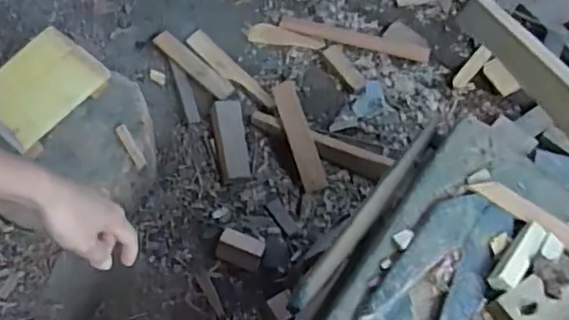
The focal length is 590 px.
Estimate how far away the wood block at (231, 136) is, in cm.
144.3
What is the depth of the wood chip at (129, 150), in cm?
125.7
